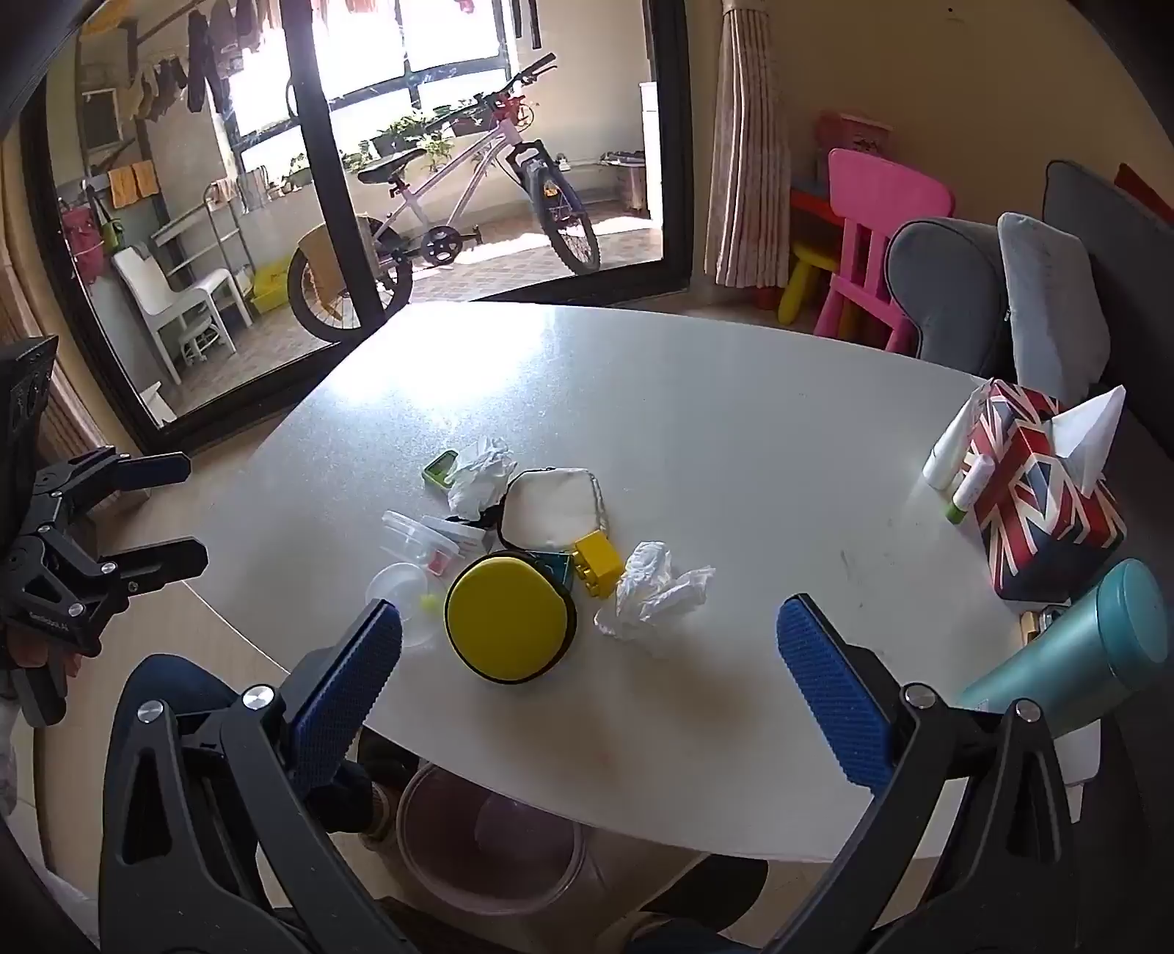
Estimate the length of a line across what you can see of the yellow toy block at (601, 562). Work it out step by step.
Physical span ~ 2.8 cm
Endpoints: (579, 576), (618, 553)
Apparent span = sqrt((618 - 579)**2 + (576 - 553)**2) = 45 px
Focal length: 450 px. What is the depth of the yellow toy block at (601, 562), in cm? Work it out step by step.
Depth = focal length * physical span / apparent span = 450 * 2.8 / 45 = 28.0 cm
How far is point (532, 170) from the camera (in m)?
1.389
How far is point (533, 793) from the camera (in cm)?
20.8
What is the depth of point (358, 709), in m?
0.081
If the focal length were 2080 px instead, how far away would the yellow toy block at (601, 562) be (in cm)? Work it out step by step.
Depth = focal length * physical span / apparent span = 2080 * 2.8 / 45 = 129.4 cm
